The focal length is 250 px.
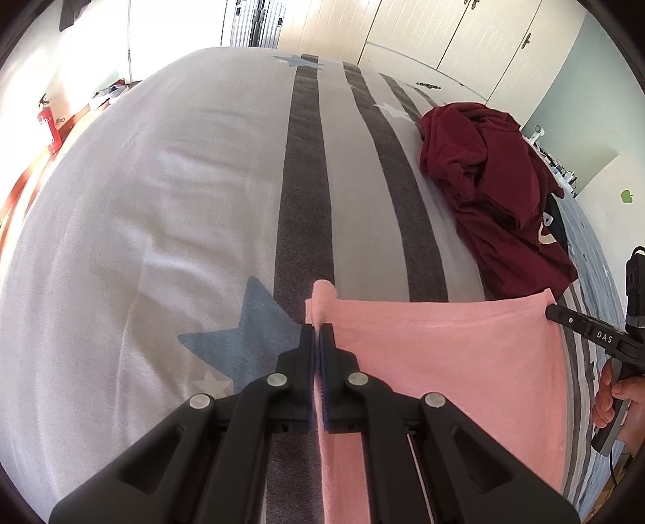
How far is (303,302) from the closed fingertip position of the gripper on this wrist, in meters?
0.025

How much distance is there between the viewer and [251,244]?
6.45 inches

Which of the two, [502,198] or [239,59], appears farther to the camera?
[239,59]

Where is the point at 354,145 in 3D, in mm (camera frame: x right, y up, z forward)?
(43, 132, 254)

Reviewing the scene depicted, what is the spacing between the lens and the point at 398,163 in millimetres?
255

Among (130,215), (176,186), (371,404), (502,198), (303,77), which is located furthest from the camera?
(303,77)

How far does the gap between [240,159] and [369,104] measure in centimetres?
26.4

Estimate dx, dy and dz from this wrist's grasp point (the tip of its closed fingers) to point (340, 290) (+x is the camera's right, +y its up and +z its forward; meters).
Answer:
(0.017, 0.017, 0.031)

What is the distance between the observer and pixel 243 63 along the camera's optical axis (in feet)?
1.122

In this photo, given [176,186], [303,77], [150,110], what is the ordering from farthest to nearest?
[303,77] → [150,110] → [176,186]

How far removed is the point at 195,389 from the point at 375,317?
0.372ft

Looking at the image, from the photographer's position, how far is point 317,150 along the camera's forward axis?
0.765 ft

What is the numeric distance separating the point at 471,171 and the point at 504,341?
0.527ft

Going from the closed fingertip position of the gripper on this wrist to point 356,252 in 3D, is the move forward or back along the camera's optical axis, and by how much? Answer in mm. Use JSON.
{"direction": "forward", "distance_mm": 49}

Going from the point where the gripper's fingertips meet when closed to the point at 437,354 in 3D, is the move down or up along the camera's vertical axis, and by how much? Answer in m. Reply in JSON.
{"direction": "down", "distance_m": 0.025}

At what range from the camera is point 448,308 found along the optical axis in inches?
6.28

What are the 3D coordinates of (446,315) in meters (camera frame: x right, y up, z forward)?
(0.092, -0.036, 0.155)

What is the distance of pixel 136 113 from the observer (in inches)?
8.37

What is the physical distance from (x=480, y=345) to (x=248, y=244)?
186 millimetres

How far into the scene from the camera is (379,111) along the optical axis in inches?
12.95

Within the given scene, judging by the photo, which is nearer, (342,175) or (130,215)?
(130,215)

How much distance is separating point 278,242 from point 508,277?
225 mm

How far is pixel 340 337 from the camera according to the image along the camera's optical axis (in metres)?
0.139

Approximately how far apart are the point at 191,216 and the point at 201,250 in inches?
1.24

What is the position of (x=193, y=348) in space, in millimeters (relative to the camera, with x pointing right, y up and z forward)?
(-69, -48, 122)

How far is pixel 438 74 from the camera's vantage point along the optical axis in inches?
34.56
